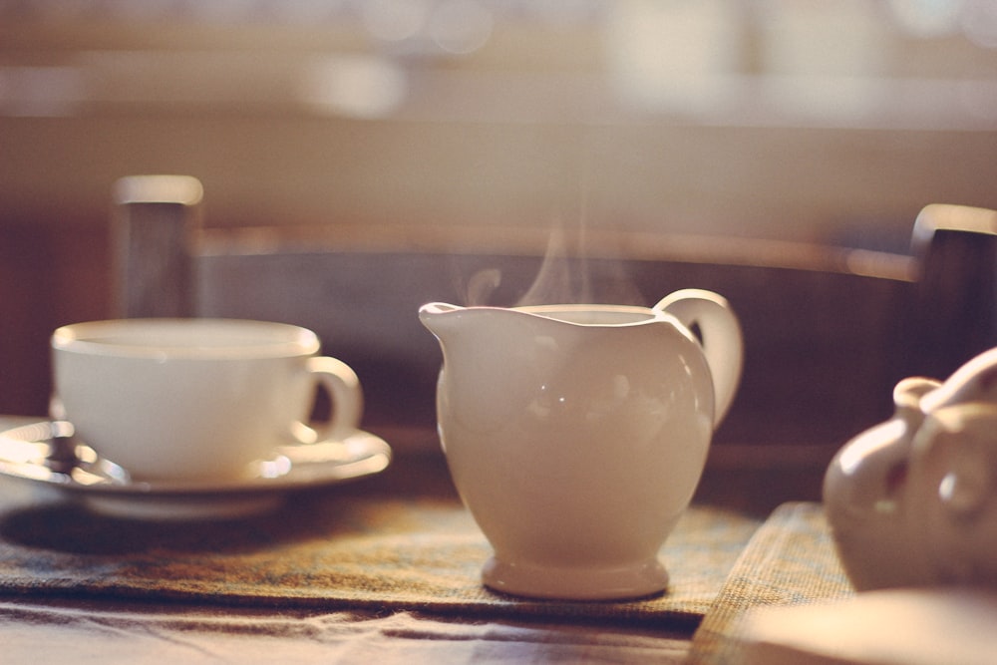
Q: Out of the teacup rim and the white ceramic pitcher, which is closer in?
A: white ceramic pitcher
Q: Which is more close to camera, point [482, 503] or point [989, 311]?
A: point [482, 503]
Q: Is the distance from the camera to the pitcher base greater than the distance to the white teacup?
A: Nope
